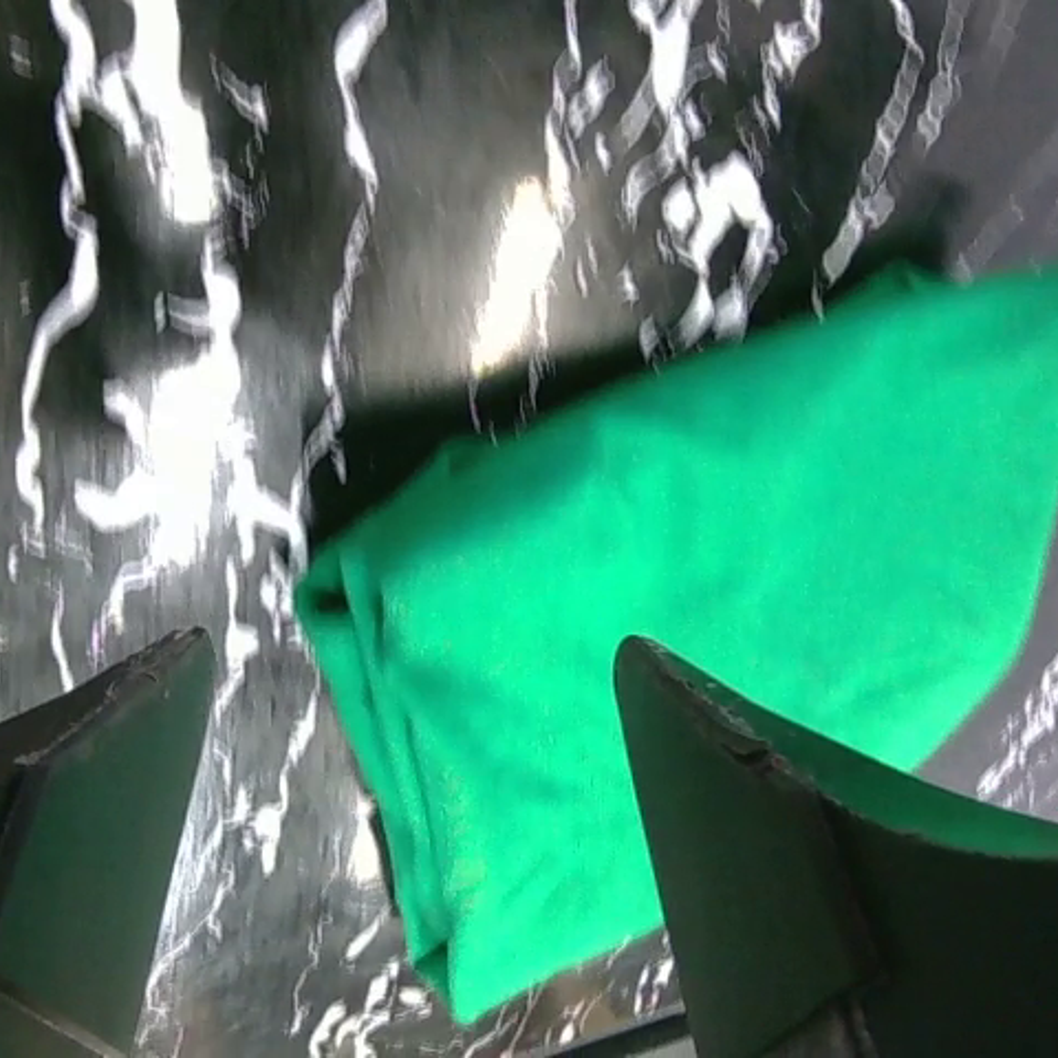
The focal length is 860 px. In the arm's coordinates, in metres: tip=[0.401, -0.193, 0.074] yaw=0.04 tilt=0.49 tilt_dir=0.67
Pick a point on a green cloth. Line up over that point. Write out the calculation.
Green cloth: pixel (814, 505)
Where the gripper would land: (352, 551)
Gap right in the picture ≈ 0.125 m
Gap up in the picture ≈ -0.017 m, after correcting for the viewing angle (in raw pixels, the point is above the landing spot)
Picture right, in the arm's axes = (cos(yaw), sin(yaw)) = (cos(0.04), sin(0.04)) = (0.999, 0.040)
Picture up, in the arm's axes = (-sin(yaw), cos(yaw)) = (-0.040, 0.999)
Move = gap right × picture right + gap up × picture up = 0.125 × (0.999, 0.040) + (-0.017) × (-0.040, 0.999) = (0.126, -0.012) m
Goal = tip + move = (0.401, -0.193) + (0.126, -0.012) = (0.527, -0.205) m
Length of the move = √(0.126² + (-0.012)²) = 0.127 m
Already lined up (within 0.02 m)? 0.127 ≥ 0.02, so no
